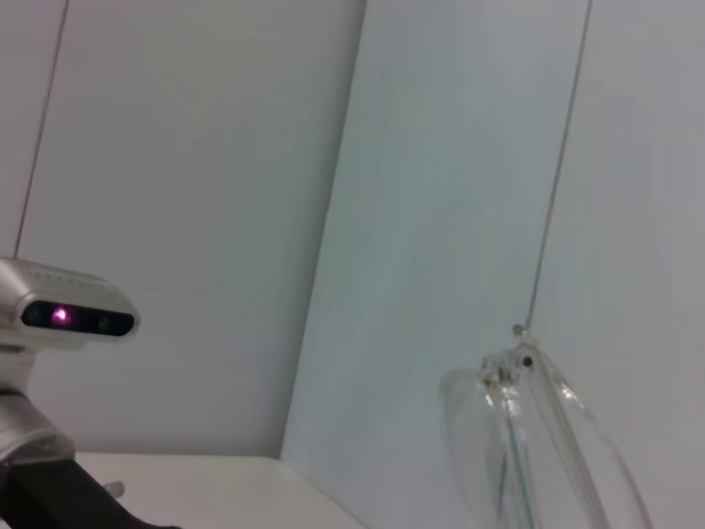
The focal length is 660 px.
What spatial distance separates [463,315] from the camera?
644 mm

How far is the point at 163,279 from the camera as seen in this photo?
83.8cm

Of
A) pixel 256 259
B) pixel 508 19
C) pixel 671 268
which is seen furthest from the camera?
pixel 256 259

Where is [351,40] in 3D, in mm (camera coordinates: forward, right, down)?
(922, -11, -311)

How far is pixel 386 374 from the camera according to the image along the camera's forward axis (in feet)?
2.389

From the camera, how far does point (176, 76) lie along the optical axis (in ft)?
2.700

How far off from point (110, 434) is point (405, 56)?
1.900ft

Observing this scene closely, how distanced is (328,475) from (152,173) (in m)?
0.422

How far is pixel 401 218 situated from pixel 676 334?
347mm

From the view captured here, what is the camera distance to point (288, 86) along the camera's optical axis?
888 millimetres

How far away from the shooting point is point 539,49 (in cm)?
61.5

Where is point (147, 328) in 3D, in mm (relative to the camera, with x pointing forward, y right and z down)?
(833, -265, 78)

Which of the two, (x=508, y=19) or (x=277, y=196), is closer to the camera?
(x=508, y=19)

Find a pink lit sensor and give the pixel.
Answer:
(61, 315)

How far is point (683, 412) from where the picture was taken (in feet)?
1.500

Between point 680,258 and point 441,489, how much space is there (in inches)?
12.10

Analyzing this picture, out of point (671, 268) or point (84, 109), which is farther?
point (84, 109)

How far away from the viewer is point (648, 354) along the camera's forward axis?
484mm
